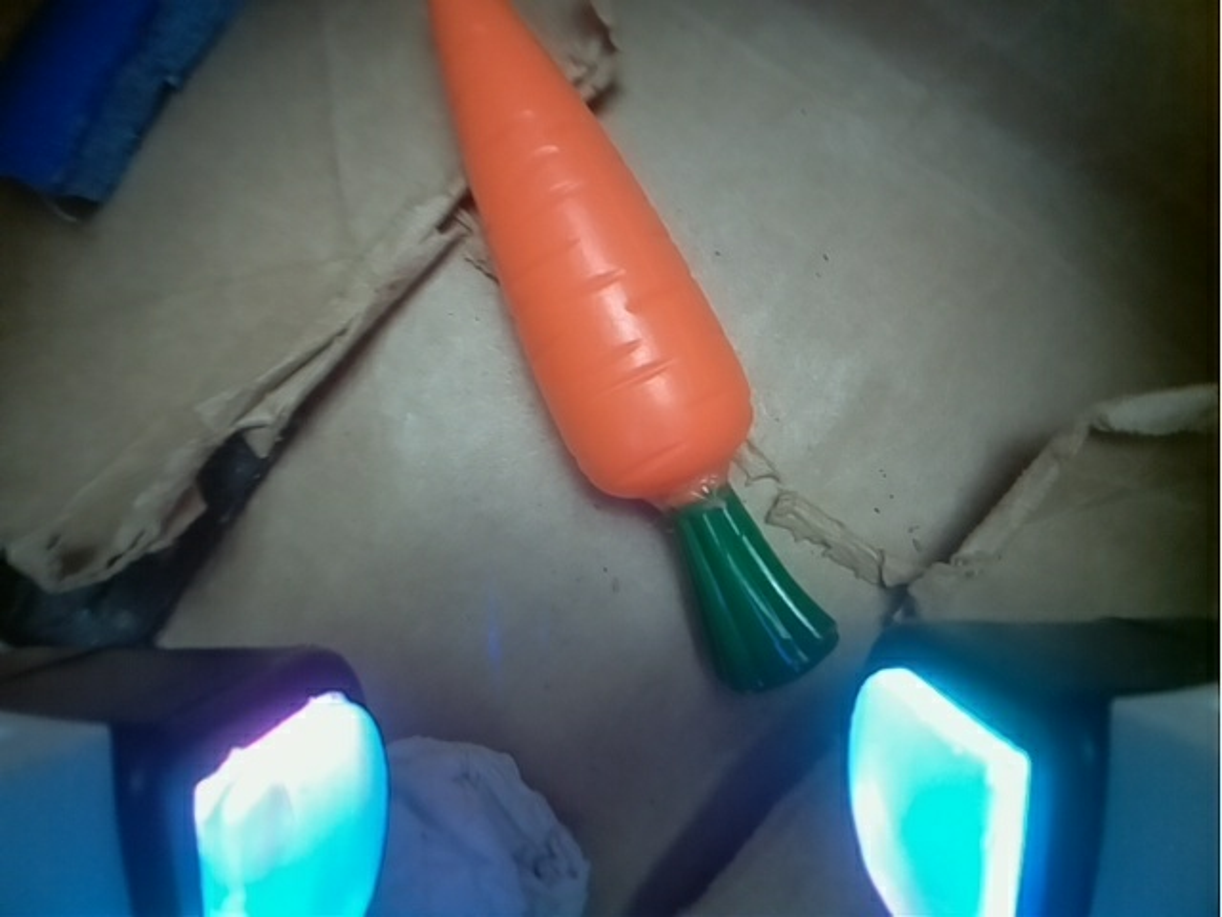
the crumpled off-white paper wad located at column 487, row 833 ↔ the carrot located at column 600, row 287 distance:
8 cm
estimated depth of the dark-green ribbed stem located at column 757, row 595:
9 cm
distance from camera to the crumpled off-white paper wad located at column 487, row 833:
9 cm
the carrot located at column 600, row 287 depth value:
9 cm
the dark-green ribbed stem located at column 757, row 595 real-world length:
3 cm
